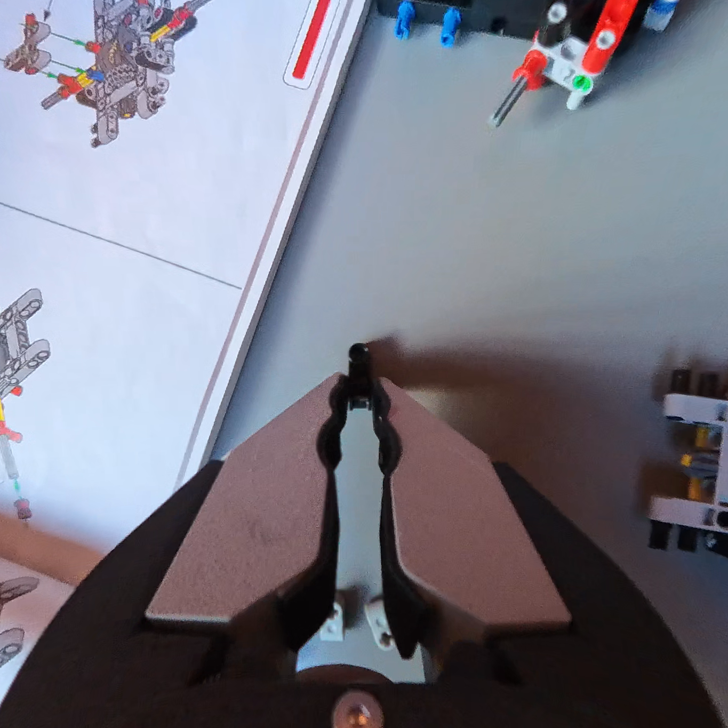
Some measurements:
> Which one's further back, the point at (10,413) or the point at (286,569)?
The point at (10,413)
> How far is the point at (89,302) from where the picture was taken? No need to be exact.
161 mm
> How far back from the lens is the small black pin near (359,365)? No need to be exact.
147 mm
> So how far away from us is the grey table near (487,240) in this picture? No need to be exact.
160 mm
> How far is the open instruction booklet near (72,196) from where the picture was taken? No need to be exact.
166 mm
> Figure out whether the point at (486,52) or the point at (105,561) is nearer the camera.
The point at (105,561)
